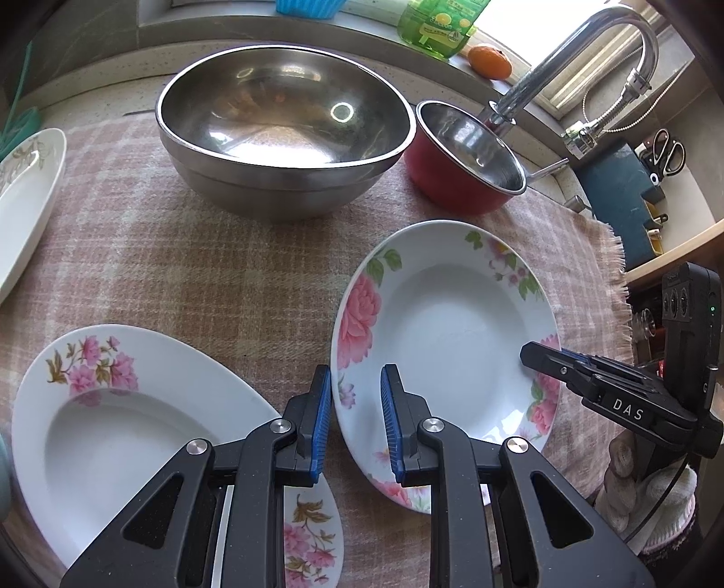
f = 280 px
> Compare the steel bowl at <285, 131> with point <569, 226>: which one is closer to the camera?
steel bowl at <285, 131>
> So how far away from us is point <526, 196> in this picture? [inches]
11.6
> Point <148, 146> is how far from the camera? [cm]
14.7
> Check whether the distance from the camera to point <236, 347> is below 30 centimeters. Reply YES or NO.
YES
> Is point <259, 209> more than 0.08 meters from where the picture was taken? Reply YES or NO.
YES
